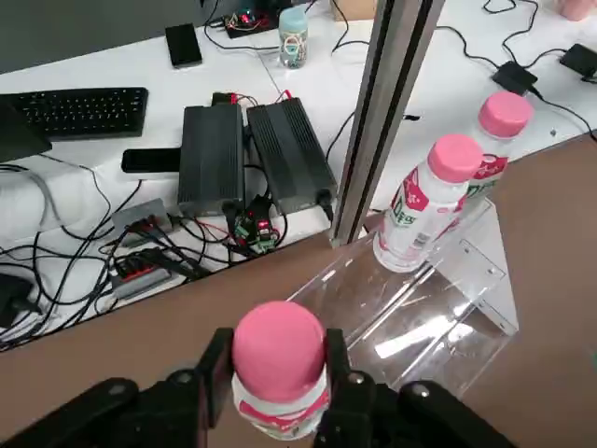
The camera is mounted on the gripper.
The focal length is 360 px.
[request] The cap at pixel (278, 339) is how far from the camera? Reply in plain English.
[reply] In camera coordinates, the cap at pixel (278, 339) has a depth of 14.2cm.
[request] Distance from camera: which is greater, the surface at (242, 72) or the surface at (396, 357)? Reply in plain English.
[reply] Comparing the surface at (242, 72) with the surface at (396, 357), the object at greater depth is the surface at (242, 72).
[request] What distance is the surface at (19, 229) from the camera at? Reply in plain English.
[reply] Along the camera's viewing axis, the surface at (19, 229) is 69.4cm out.
